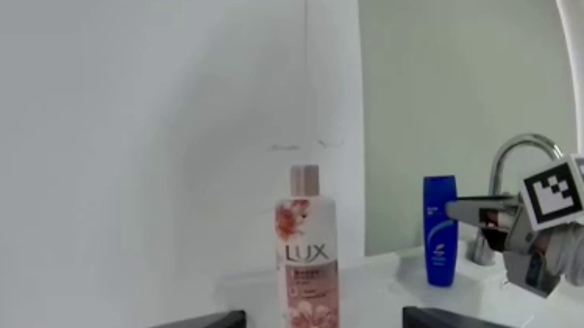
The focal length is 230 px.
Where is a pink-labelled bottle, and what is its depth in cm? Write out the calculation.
Location: (306, 260)
Endpoints: (276, 256), (335, 254)
Apparent span = √((335 − 276)² + (256 − 254)²) = 59 px
Real span ≈ 6.4 cm
Depth = focal length × real span / apparent span = 230 × 6.4 / 59 = 24.9 cm
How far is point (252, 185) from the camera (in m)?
0.340
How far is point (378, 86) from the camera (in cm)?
54.0
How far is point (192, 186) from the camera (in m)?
0.316
